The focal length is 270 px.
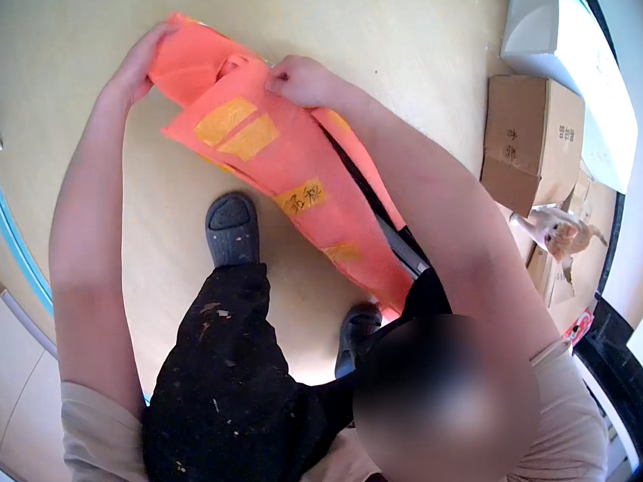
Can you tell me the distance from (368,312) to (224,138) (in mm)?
553

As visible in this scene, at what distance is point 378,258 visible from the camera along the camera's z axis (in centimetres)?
47.9

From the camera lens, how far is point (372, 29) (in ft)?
1.299

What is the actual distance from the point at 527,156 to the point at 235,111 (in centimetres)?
55.9

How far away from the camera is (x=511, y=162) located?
0.464 m

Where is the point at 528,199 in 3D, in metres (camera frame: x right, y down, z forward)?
(0.444, -0.081, 0.439)

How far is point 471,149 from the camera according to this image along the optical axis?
0.543m

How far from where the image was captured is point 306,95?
30.2 cm

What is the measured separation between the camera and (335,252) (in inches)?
19.13

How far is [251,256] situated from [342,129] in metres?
0.302

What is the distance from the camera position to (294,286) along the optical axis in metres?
0.631

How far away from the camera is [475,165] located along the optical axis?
1.844ft

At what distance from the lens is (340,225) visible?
446 mm

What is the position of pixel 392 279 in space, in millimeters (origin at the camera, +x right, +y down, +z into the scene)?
(137, 74, 504)

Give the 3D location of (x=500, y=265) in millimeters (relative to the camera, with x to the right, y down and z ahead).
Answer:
(151, 22, 188)

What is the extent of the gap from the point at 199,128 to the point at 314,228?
0.810 feet
